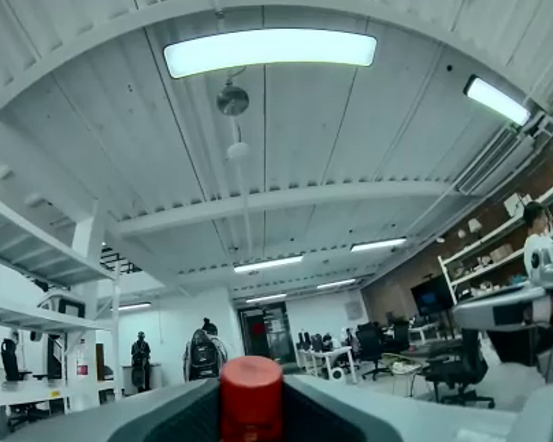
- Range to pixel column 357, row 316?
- Maybe 4724 mm.
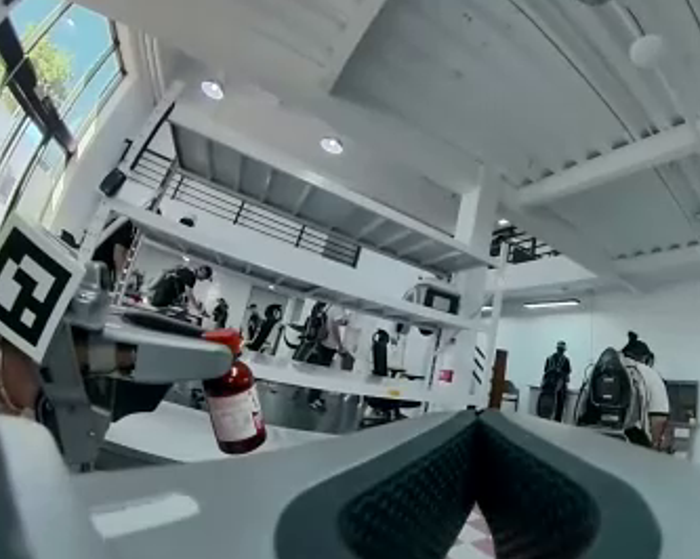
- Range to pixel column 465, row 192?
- Maybe 2465 mm.
